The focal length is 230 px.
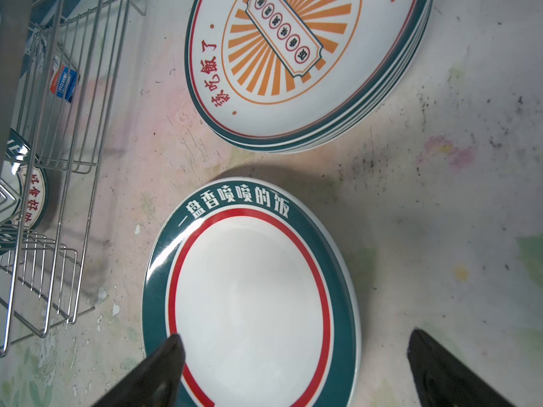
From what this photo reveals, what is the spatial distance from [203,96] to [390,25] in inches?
5.39

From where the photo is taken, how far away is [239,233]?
19.6 cm

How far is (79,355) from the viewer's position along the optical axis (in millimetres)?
318

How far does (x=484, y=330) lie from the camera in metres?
0.11

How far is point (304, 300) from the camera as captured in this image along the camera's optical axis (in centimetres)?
16.6

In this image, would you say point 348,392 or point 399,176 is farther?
point 399,176

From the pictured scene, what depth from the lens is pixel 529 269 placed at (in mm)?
107

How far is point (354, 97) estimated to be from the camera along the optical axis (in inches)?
5.03

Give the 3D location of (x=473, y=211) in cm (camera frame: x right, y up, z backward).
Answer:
(11.8, -0.4, -12.3)

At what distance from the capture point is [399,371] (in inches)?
5.20

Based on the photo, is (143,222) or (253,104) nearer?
(253,104)

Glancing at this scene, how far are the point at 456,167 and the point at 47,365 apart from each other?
1.806ft

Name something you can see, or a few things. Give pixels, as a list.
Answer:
- red ring (251, 288)

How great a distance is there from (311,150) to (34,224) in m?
0.42

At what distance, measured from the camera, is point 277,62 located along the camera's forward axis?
0.17 m

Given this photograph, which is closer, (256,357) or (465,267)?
(465,267)

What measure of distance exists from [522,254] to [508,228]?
0.046 feet

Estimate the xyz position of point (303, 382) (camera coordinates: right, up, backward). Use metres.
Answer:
(0.022, -0.113, -0.149)
